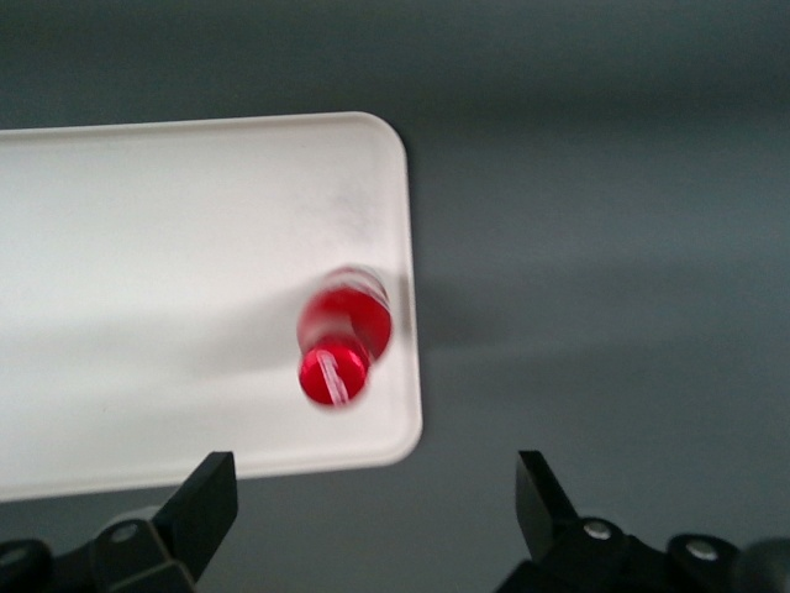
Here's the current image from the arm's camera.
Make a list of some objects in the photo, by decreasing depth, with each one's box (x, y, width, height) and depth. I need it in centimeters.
1. white tray: [0, 114, 421, 386], 34.6 cm
2. red bottle: [297, 267, 96, 139], 21.0 cm

